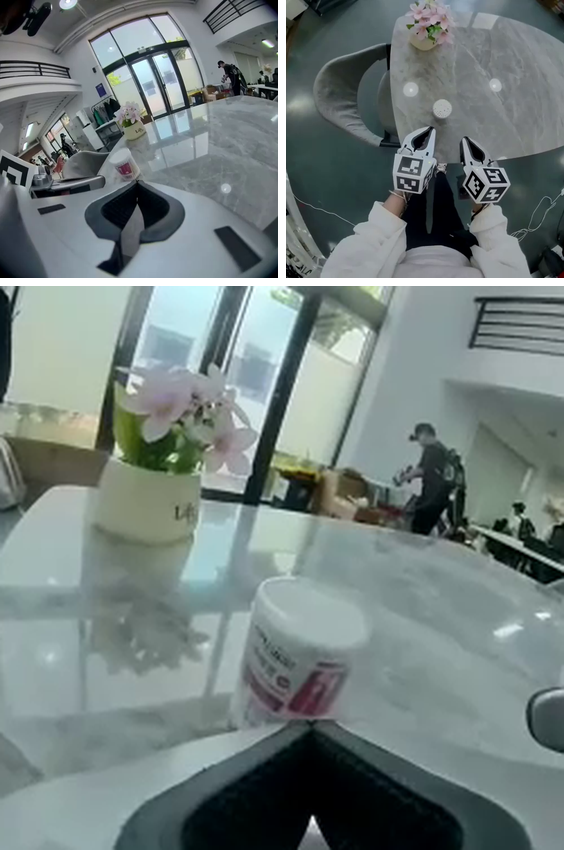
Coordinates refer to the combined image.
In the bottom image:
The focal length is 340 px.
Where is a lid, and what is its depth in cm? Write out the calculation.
Location: (314, 614)
Edges: (258, 599), (369, 625)
Size in the image = √((369 − 258)² + (625 − 599)²) = 114 px
Real size ≈ 5.2 cm
Depth = focal length × real size ÷ size in the image = 340 × 5.2 ÷ 114 = 15.5 cm
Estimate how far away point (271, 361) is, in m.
3.019
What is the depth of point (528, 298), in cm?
308.9
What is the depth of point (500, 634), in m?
0.406
